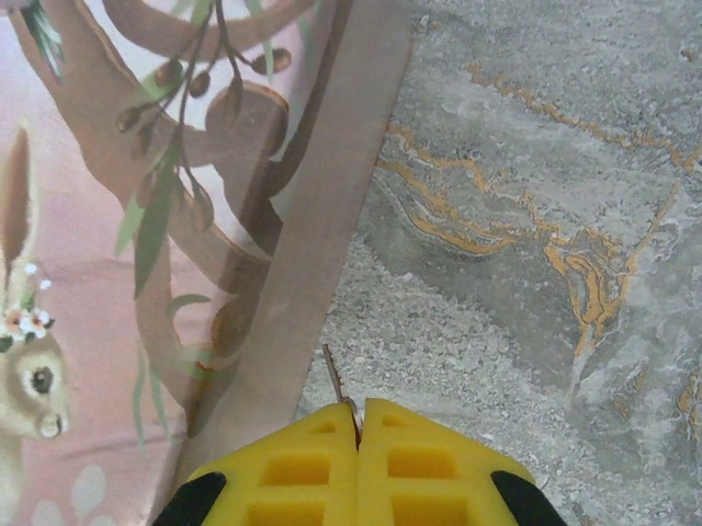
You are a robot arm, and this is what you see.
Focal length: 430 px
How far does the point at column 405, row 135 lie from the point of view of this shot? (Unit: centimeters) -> 14.6cm
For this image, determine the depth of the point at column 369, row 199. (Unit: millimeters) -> 147mm
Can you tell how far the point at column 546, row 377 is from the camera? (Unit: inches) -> 5.3in
